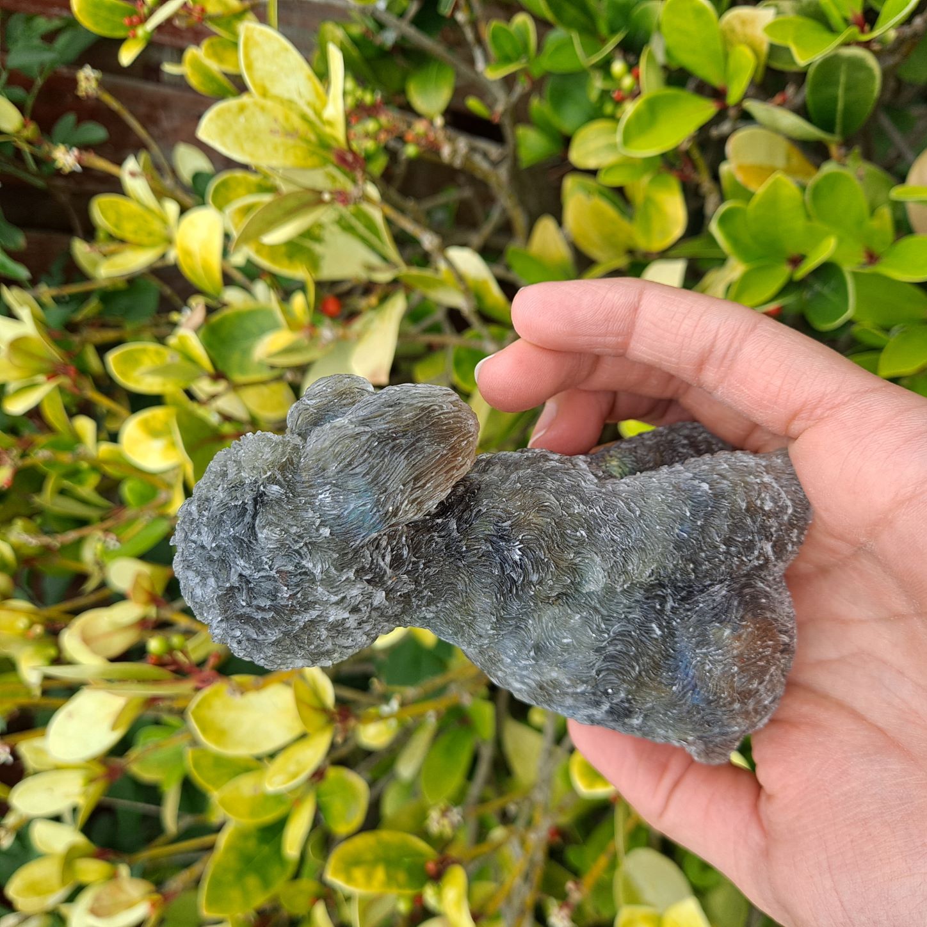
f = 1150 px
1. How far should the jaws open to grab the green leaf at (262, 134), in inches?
Approx. 0.7 in
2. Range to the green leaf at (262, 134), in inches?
Approx. 12.1 in
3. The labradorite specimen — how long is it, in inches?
Approx. 5.5 in
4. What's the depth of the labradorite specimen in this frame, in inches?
Approx. 10.2 in
